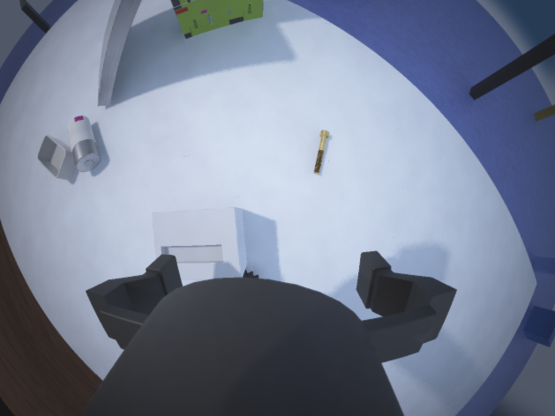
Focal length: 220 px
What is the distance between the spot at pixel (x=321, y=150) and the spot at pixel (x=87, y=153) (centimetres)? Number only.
24.5
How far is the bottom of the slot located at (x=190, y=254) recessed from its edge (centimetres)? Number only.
0.6
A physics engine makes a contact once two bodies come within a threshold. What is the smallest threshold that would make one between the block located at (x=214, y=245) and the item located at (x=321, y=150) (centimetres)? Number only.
7.4
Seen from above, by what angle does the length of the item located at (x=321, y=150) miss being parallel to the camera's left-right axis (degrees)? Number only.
76
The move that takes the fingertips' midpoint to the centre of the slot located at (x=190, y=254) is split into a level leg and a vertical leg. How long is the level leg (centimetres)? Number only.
5.5
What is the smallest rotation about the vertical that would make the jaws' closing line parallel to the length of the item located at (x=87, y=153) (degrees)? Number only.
56
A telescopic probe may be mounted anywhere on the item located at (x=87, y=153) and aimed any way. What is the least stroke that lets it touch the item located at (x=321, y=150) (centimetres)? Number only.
23.4
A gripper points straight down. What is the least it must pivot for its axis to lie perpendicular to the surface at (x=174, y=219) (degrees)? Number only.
0
